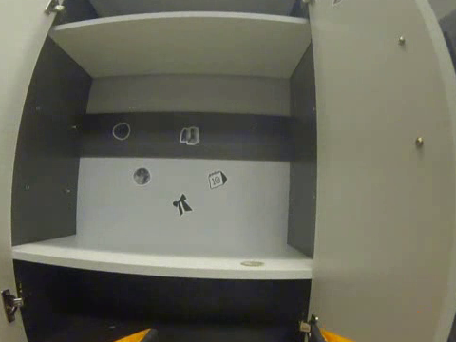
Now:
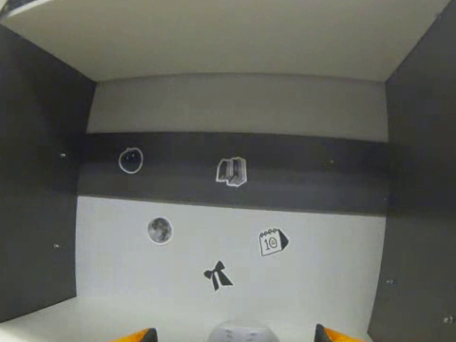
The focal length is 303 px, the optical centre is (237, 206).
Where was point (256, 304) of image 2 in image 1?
[208, 221]
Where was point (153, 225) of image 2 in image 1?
[137, 173]
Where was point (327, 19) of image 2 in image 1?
[248, 44]
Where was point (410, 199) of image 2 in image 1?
[299, 146]
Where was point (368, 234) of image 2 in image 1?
[279, 173]
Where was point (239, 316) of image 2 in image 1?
[197, 231]
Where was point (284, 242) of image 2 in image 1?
[224, 179]
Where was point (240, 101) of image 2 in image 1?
[194, 92]
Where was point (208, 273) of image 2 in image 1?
[175, 203]
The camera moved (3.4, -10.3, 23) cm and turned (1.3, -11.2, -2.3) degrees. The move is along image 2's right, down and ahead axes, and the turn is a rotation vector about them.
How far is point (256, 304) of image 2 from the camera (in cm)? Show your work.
Match in image 1: (208, 221)
Lens distortion: too large to triangulate
Depth by eye ≈ 40.4 cm
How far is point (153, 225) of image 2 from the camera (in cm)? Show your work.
Match in image 1: (137, 173)
Lens distortion: too large to triangulate
Depth by eye ≈ 42.4 cm
